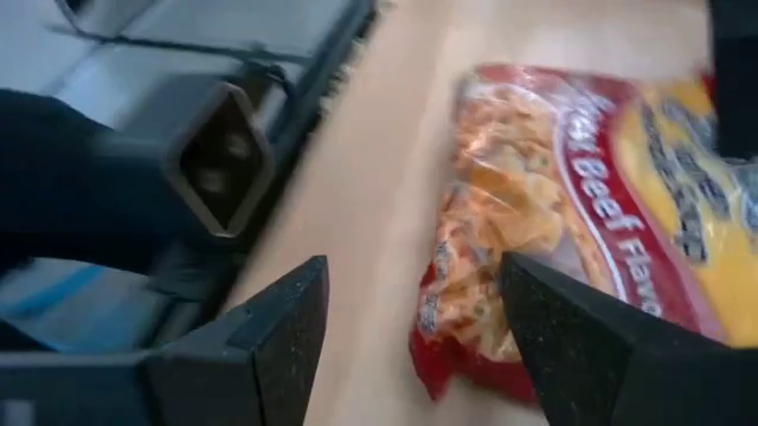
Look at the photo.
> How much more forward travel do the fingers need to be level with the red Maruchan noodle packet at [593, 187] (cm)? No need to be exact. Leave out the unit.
1
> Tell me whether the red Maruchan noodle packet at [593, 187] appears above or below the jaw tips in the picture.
above
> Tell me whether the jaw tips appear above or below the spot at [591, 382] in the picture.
above
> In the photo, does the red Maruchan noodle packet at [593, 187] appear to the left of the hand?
no
